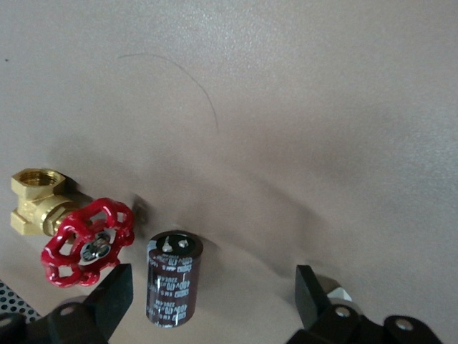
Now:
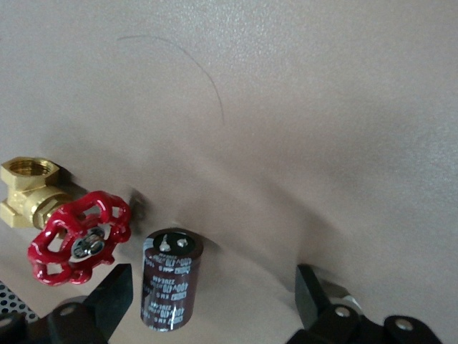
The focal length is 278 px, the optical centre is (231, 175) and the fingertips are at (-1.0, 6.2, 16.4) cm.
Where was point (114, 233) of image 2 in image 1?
[119, 237]
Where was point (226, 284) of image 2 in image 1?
[226, 281]
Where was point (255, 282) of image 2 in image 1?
[253, 278]
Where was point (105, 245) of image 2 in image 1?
[111, 248]
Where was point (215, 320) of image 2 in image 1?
[217, 316]
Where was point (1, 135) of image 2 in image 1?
[10, 149]
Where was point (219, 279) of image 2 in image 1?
[219, 277]
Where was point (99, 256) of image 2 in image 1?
[106, 258]
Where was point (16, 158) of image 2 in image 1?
[25, 169]
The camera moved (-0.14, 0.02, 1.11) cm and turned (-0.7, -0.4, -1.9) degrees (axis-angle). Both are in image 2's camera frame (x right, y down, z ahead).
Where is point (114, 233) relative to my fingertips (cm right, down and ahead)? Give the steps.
In image 1: (119, 237)
Lens distortion: small
Corrected for the turn = (119, 237) rotated by (0.7, 0.4, 1.9) degrees = (120, 230)
Parallax in x = 120 - 114 = 6 px, too small to triangulate
Depth ≈ 14.7 cm
Right of the camera = (x - centre x) · depth / focal length = (114 - 231) · 14.7 / 278 = -6.2 cm
Down from the camera = (y - centre y) · depth / focal length = (233 - 175) · 14.7 / 278 = 3.1 cm
From the fingertips = (right, down, depth) - fingertips = (-6.2, 3.1, 14.7) - (-1.0, 6.2, 16.4) = (-5.2, -3.1, -1.7) cm
Between the fingers? no
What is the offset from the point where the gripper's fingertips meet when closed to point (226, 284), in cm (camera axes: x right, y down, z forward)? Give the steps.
In image 1: (226, 281)
Lens distortion: small
Corrected for the turn = (226, 281) rotated by (0.7, 0.4, 1.9) degrees = (225, 277)
Parallax in y = 277 - 284 = -7 px, too small to triangulate
Depth ≈ 15.9 cm
Right of the camera = (x - centre x) · depth / focal length = (226 - 231) · 15.9 / 278 = -0.3 cm
Down from the camera = (y - centre y) · depth / focal length = (284 - 175) · 15.9 / 278 = 6.2 cm
From the fingertips = (right, down, depth) - fingertips = (-0.3, 6.2, 15.9) - (-1.0, 6.2, 16.4) = (0.7, 0.0, -0.5) cm
Between the fingers? yes
